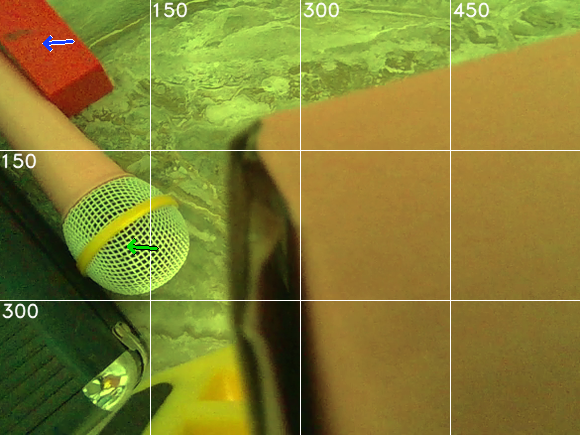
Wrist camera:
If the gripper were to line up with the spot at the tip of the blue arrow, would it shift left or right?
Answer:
Left.
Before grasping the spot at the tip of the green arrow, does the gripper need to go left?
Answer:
Yes.
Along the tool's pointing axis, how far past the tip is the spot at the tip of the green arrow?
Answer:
7.1 cm.
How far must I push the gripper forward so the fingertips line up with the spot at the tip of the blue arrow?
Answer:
13.3 cm.
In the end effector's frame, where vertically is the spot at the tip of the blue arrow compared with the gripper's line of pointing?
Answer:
5.8 cm up.
